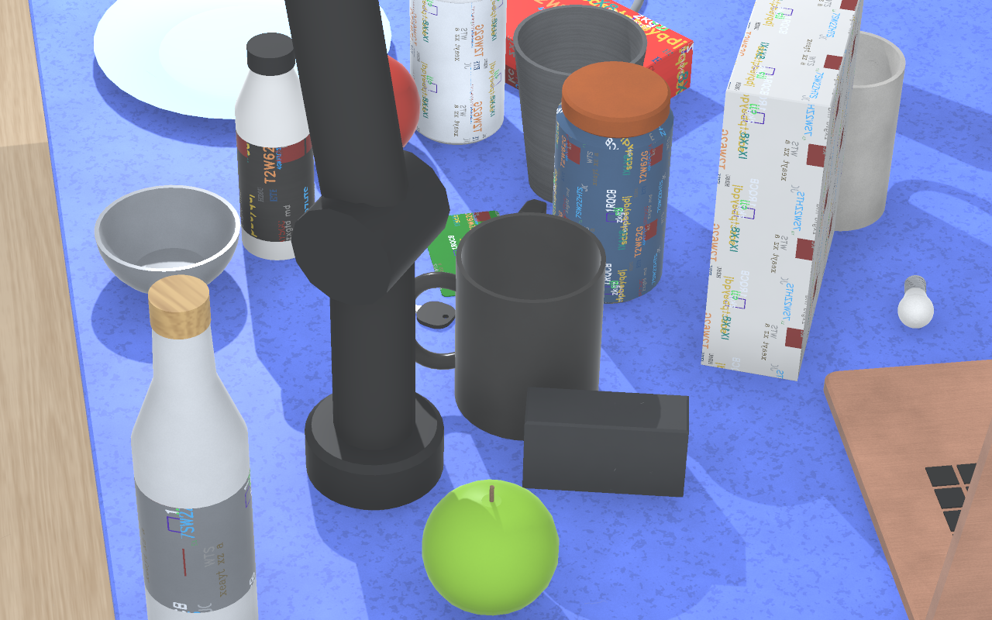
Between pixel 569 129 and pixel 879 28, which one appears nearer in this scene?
pixel 569 129

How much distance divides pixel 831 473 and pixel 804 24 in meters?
0.27

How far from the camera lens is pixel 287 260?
1.62 m

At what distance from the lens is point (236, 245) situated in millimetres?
1583

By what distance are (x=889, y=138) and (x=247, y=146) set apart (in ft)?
1.37

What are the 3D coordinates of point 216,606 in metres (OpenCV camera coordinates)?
(-0.148, 0.157, 1.315)

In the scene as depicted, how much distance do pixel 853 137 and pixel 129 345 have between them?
48.4cm

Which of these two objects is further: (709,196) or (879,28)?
(879,28)

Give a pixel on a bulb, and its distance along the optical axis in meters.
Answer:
(915, 304), 1.566 meters

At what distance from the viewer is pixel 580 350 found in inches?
57.49

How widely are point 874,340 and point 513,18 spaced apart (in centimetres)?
38.8

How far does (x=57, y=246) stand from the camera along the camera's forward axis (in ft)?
9.25

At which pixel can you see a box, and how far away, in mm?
(779, 182), 1449 mm

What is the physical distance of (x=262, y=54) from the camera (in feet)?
5.05

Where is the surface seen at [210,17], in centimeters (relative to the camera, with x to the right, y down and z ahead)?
(-21.2, -21.7, 184.8)

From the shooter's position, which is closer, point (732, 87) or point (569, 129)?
point (732, 87)

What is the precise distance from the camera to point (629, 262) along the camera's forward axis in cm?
156.8

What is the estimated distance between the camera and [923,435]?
1.48 m

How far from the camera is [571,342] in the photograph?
1.45 metres
